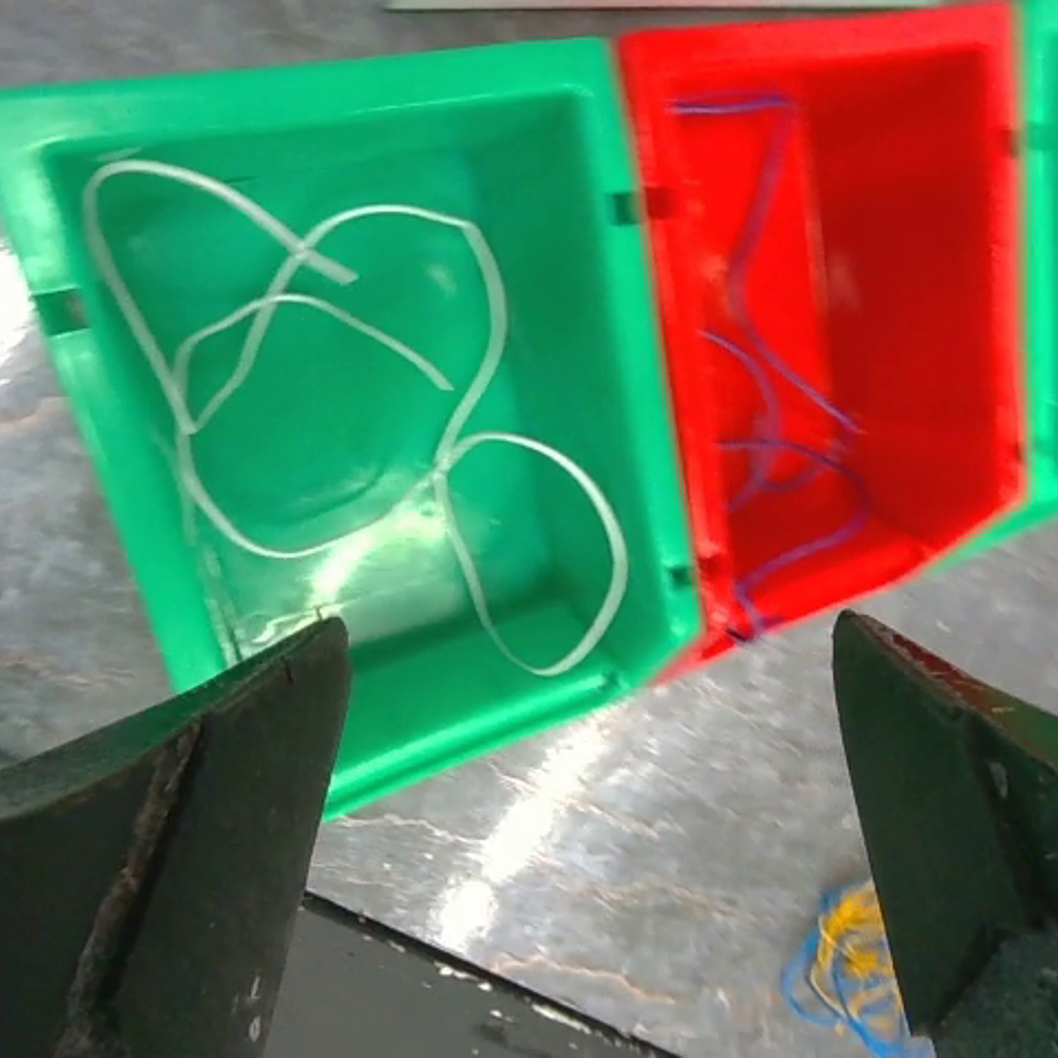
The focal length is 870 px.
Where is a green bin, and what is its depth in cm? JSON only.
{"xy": [314, 461], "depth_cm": 24.4}
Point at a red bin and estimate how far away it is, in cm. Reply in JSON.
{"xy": [829, 159], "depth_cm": 28.2}
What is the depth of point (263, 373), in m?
0.233
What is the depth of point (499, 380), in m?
0.263
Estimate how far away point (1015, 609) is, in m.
0.398
